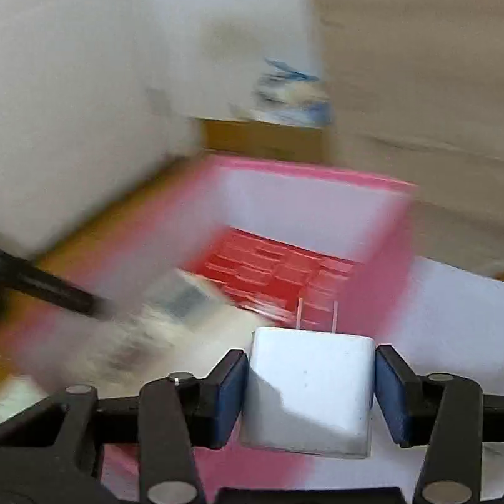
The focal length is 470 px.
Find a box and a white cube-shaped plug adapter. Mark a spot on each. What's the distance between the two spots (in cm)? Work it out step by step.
Box: pixel (378, 259), depth ≈ 35.3 cm
White cube-shaped plug adapter: pixel (309, 393), depth ≈ 12.5 cm
Offset across the image ≈ 6.5 cm
Depth offset = 35.3 − 12.5 = 22.8 cm
Total distance = √(offset across the image² + depth offset²) = √(6.5² + 22.8²) = 23.7 cm
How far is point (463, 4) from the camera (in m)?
0.55
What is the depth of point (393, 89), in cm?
70.4
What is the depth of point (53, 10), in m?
1.09
